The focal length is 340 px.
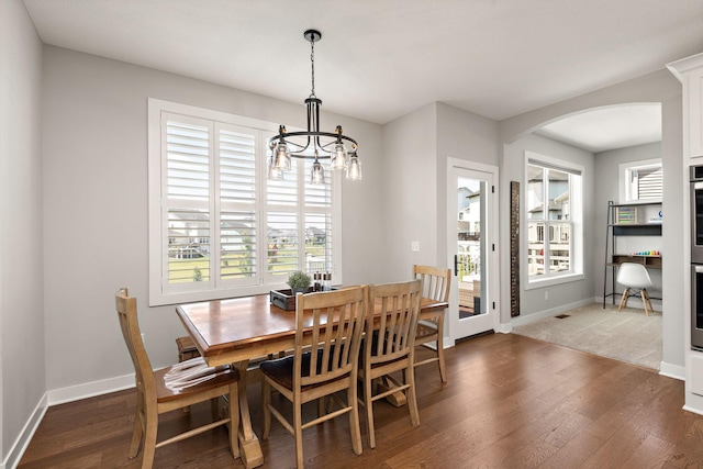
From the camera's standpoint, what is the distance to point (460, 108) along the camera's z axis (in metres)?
4.09

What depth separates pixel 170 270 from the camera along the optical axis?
3145mm

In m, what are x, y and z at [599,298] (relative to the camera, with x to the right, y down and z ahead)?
(4.61, 1.19, 6.32)

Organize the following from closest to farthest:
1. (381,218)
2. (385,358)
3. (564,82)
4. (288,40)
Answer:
(385,358)
(288,40)
(564,82)
(381,218)

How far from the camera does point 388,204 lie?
454 cm

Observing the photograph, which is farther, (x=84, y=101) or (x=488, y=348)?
(x=488, y=348)

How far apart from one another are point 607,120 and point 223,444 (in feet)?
18.7

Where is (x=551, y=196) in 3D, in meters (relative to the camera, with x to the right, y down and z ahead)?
(3.43, -0.66, 5.80)

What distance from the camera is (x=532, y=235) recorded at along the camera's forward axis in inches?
217

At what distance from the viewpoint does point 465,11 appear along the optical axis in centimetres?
230

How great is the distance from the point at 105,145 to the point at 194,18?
4.41 ft

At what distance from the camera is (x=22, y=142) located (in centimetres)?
220

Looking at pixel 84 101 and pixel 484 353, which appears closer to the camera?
pixel 84 101

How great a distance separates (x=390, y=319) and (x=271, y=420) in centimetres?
117

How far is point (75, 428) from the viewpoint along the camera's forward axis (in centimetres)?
233

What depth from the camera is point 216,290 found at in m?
3.36

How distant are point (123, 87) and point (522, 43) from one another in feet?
11.0

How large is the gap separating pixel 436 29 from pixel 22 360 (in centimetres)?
360

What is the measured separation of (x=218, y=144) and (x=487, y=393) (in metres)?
3.35

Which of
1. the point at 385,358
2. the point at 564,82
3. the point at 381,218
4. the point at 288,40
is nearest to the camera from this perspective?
the point at 385,358

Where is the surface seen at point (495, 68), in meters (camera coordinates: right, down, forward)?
(1.33, -1.52, 3.11)

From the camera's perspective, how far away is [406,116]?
4.27 m
